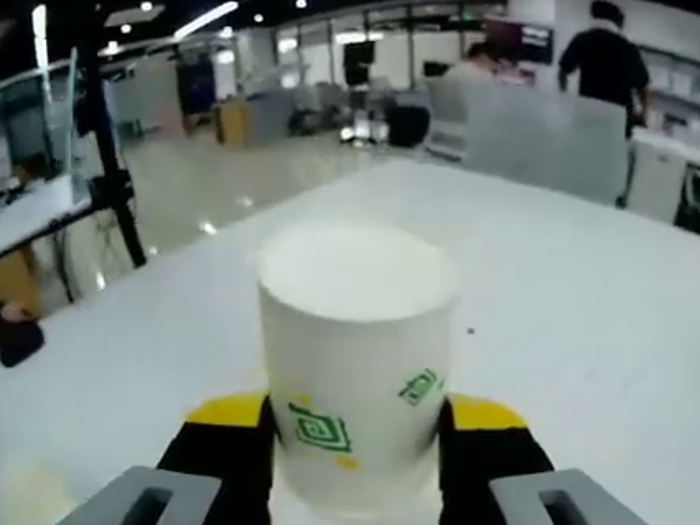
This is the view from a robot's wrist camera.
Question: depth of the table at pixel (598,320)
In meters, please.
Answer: 0.372 meters.

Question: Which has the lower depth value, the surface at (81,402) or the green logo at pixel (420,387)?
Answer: The green logo at pixel (420,387).

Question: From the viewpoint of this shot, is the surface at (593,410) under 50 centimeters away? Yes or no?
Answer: Yes.

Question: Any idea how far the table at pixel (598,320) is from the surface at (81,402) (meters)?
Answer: 0.646 meters.

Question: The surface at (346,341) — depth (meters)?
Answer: 0.071 meters.

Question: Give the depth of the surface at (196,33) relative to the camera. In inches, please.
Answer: 178.8 inches.

